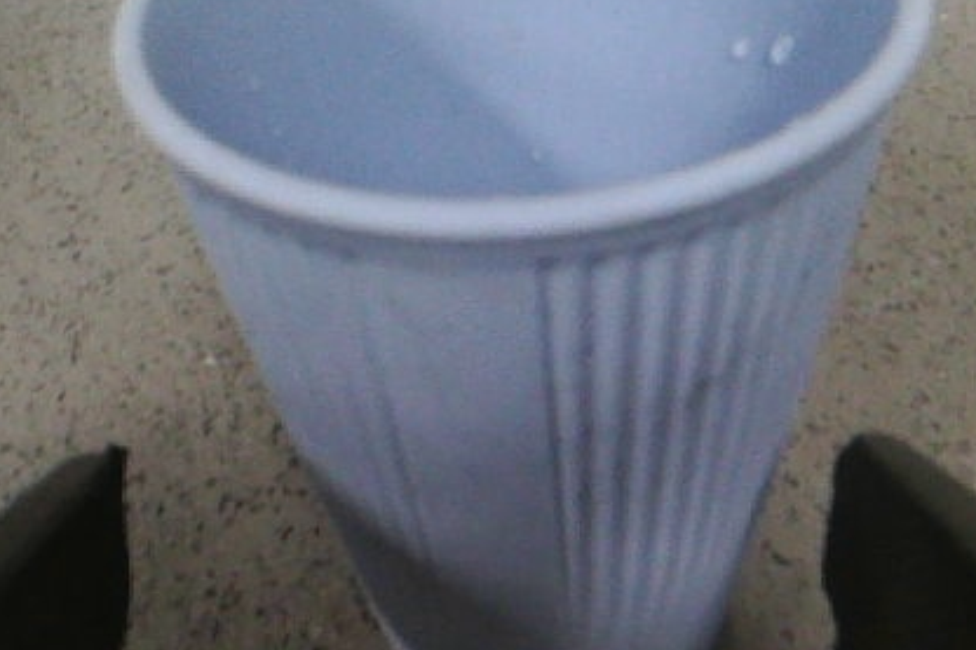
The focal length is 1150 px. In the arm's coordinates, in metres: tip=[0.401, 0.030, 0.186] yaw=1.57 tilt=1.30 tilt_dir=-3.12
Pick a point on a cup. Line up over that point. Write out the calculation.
Cup: at (526, 263)
Spot straight below the gripper: (494, 526)
Gap right in the image ~ 0.006 m
Gap up in the image ~ 0.000 m
Image right, in the arm's axes = (cos(yaw), sin(yaw)) = (cos(1.57), sin(1.57)) = (0.001, 1.000)
Image up, in the arm's axes = (-sin(yaw), cos(yaw)) = (-1.000, 0.001)
Move = gap right * image right + gap up * image up = 0.006 * (0.001, 1.000) + 0.000 * (-1.000, 0.001) = (0.000, 0.006) m
Target = tip + move = (0.401, 0.030) + (0.000, 0.006) = (0.401, 0.036) m
Length of the move = sqrt(0.000**2 + 0.006**2) = 0.006 m
Lined up already (within 0.02 m)? 0.006 < 0.02, so yes
